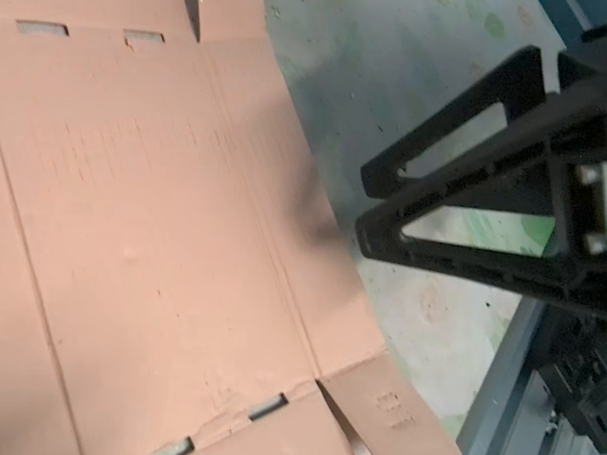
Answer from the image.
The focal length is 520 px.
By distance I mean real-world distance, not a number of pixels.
**If I drew a straight line from the spot at pixel (x=473, y=408) to the spot at pixel (x=86, y=240), how long would it be? Tell me briefly.**
About 21.6 centimeters, straight-line.

**i need the depth for the spot at pixel (x=159, y=373)
Tell me briefly.**
It's 16.5 centimeters away.

**Figure out whether the spot at pixel (x=473, y=408) or the spot at pixel (x=402, y=392) is nearer the camera. Tell me briefly.**
The spot at pixel (x=402, y=392) is the nearer one.

**How much distance separates the camera from the spot at pixel (x=433, y=62)? Tell me briefly.**
About 39.2 centimeters from the camera.

**Estimate depth: the spot at pixel (x=252, y=269). Tell me briefly.**
The spot at pixel (x=252, y=269) sits about 21.0 centimeters away.

**How far does the spot at pixel (x=86, y=240) lie from the point of view of this shot? Tell me briefly.**
Approximately 16.0 centimeters.

